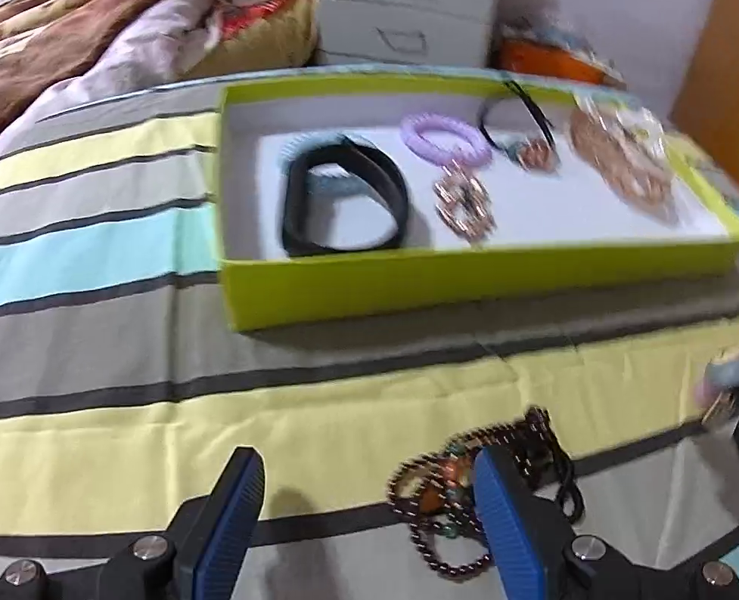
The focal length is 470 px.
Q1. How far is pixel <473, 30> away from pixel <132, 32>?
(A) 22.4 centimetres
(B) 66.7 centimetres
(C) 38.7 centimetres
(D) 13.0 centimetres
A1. (B) 66.7 centimetres

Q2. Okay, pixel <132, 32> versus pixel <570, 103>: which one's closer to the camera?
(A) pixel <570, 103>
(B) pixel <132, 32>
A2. (A) pixel <570, 103>

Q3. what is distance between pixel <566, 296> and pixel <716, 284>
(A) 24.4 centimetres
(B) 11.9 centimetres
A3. (B) 11.9 centimetres

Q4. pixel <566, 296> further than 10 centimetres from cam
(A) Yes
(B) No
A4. (A) Yes

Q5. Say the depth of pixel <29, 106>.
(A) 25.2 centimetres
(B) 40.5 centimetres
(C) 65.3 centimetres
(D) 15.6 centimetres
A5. (B) 40.5 centimetres

